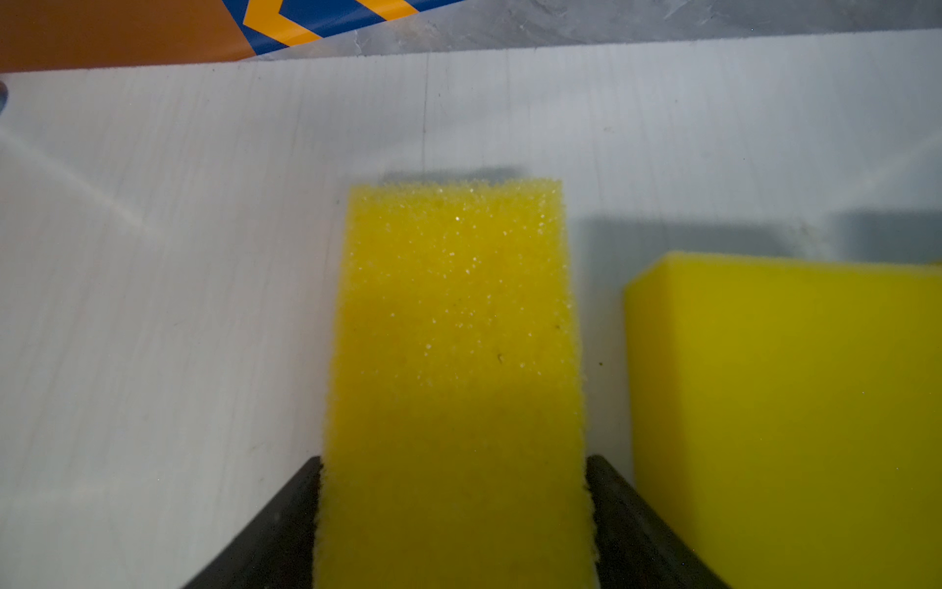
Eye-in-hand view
[request] How should I move — left/right, up/down — so the gripper aims at the yellow sponge located at (453,315)?
1: 0.1 centimeters to the left, 4.0 centimeters up
2: 0.1 centimeters to the left, 4.0 centimeters down
[reply] 1
[request] What's the along-axis gap between the gripper tips and the yellow sponge located at (453,315), in centimetres?
[reply] 1.6 centimeters
